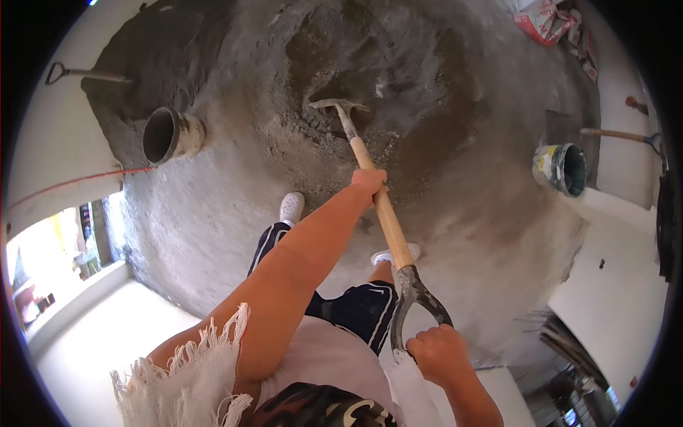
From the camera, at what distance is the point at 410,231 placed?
1.174 m

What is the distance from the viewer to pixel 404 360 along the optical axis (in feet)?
0.602

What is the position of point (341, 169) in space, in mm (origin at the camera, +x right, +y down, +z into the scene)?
(-2, -258, 962)

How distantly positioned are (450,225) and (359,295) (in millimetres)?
745

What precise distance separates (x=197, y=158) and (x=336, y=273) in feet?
3.658

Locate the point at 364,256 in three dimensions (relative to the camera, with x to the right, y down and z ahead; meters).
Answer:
(0.126, 0.162, 1.199)

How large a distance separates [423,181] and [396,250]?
75.3cm

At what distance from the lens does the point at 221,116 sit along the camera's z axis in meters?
1.012

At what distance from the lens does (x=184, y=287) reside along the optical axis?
4.695 ft

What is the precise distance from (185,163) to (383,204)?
4.260 feet

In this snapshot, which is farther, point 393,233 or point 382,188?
point 382,188

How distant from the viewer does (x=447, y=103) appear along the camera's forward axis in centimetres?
80.5

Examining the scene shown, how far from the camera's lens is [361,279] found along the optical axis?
1.287m

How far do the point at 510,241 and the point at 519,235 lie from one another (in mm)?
93

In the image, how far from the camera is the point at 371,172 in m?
0.476

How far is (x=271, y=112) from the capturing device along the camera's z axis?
3.008 ft

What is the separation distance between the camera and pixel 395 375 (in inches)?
6.74

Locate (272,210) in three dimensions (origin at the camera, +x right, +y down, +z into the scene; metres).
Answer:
(-0.382, -0.093, 1.172)

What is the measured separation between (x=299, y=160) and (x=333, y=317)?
741 millimetres
